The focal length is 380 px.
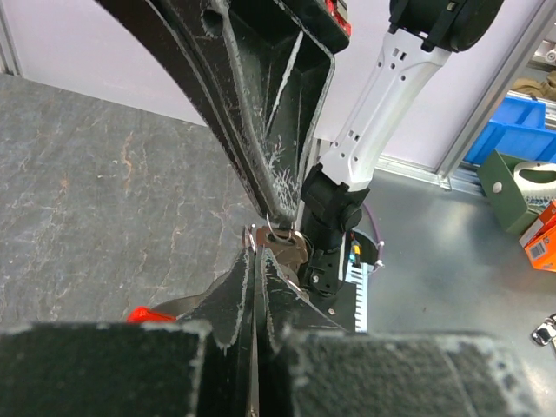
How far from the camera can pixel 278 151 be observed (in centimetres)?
15.8

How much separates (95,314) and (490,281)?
2.027 ft

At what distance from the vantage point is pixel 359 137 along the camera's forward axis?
475mm

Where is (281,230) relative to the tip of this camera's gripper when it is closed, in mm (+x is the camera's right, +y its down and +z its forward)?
(10, -9, 20)

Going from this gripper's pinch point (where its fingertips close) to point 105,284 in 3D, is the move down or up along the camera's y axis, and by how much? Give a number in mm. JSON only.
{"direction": "down", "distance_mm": 85}

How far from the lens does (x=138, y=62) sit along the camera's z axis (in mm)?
794

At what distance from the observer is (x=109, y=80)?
83.4cm

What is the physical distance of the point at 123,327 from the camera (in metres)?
0.03

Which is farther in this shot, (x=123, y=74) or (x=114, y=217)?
(x=123, y=74)

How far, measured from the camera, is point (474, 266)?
0.66m

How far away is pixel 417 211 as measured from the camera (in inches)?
29.21

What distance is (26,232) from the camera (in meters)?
0.53

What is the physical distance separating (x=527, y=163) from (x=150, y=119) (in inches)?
32.18

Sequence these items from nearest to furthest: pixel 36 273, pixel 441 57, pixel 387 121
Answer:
pixel 441 57 → pixel 387 121 → pixel 36 273

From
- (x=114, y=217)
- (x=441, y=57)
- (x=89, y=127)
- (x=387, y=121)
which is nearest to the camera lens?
(x=441, y=57)

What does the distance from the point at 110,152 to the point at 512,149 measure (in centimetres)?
85.2

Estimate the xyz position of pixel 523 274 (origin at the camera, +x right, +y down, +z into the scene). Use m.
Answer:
(0.429, 0.115, 0.673)

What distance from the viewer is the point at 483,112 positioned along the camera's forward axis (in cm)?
73.5

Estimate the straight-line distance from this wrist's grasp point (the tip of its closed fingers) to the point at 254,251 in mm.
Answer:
11

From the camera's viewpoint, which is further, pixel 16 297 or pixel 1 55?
pixel 1 55

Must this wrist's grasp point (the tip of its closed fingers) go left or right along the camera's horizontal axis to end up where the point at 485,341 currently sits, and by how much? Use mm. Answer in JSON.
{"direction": "right", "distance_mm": 27}

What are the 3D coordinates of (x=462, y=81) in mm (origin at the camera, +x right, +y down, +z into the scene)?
(344, -238, 713)

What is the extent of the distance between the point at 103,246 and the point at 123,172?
17.0 centimetres

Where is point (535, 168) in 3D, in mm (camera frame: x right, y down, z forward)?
(552, -85, 825)

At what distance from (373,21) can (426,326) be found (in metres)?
0.52

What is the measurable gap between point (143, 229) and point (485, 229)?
630mm

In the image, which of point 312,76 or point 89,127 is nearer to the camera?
point 312,76
